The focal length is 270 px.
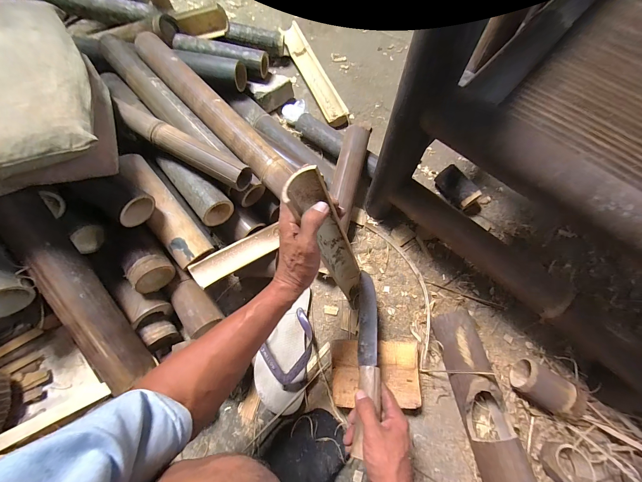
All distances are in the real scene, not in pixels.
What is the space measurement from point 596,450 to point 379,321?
424 mm

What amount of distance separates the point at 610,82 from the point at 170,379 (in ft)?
2.26

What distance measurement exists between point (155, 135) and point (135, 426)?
51.2 cm

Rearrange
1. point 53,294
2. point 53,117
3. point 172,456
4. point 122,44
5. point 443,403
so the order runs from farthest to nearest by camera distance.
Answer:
point 122,44 → point 443,403 → point 53,294 → point 53,117 → point 172,456

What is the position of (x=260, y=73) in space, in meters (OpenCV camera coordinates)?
(-0.162, -0.450, 0.728)

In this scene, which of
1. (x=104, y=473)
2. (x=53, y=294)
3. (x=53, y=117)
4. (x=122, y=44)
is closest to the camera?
(x=104, y=473)

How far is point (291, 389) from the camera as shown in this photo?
510mm

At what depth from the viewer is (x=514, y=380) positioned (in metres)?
0.53

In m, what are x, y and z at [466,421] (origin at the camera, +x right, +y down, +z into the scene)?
(0.263, 0.327, 0.489)

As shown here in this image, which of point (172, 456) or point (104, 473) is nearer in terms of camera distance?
point (104, 473)

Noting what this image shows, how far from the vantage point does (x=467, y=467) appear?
48.3cm

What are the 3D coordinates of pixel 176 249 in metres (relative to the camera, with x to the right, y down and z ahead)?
(-0.275, 0.016, 0.514)

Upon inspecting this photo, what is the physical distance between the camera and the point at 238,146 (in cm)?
56.7

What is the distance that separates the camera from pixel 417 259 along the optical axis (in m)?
0.64

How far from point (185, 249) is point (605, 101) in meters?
0.69

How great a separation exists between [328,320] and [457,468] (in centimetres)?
34.2

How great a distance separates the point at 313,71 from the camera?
843 millimetres

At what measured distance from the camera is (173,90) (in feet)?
2.05

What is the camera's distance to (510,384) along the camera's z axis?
1.740 feet

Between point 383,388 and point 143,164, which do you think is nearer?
point 383,388

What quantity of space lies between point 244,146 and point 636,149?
603 millimetres

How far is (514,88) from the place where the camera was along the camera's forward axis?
0.38 m

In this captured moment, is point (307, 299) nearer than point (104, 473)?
No
